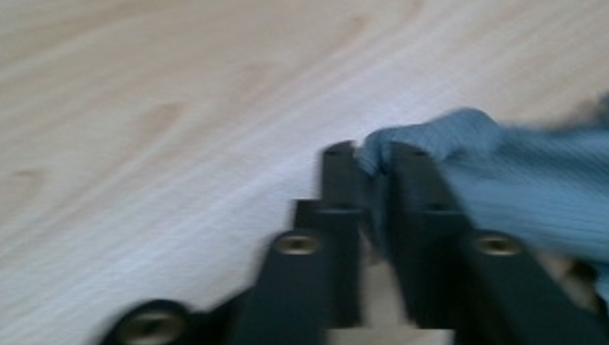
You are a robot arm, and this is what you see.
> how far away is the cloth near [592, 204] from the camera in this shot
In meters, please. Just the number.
0.128
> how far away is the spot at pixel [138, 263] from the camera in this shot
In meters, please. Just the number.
0.136
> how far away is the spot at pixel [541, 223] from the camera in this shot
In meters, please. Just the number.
0.121
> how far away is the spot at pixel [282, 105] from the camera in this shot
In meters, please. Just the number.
0.161
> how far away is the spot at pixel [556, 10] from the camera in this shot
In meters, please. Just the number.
0.183
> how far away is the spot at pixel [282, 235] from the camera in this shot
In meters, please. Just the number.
0.074
